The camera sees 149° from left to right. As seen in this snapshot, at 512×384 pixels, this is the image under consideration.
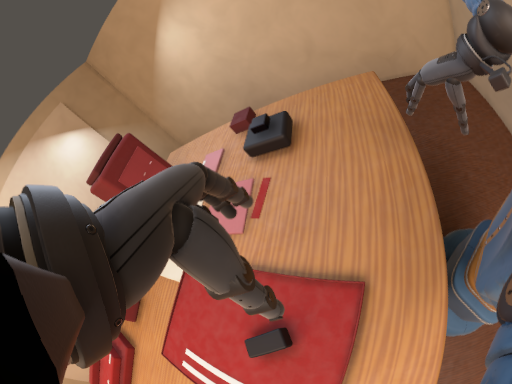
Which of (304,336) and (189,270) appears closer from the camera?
(189,270)

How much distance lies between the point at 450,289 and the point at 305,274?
610 millimetres

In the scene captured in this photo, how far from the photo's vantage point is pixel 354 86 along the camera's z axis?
78.7 centimetres

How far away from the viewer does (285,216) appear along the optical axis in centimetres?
65.7

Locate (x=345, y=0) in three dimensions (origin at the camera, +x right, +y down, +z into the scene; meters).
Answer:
(0.794, -1.699, 1.020)

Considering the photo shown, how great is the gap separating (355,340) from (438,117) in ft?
5.922

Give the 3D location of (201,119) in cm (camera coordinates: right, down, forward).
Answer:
(-79.0, -105.1, 265.2)

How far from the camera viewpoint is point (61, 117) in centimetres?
145.6

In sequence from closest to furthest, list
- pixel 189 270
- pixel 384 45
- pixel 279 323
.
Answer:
pixel 189 270
pixel 279 323
pixel 384 45

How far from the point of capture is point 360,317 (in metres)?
0.368

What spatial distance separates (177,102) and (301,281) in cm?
271.5

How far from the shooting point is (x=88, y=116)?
1.826m

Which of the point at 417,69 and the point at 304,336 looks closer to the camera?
the point at 304,336

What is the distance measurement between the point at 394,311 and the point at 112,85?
361.1cm

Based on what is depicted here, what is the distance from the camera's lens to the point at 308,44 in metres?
1.522

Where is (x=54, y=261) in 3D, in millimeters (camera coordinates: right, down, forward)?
(-46, 16, 26)

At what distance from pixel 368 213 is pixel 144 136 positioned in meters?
3.058

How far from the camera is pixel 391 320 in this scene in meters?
0.319

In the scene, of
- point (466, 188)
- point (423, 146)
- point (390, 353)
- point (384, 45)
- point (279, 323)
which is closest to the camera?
point (390, 353)

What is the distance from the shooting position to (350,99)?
75.9 cm

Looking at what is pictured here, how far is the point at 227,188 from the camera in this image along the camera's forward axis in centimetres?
16.4

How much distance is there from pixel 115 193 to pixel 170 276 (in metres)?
0.526

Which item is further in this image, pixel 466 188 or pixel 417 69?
pixel 417 69
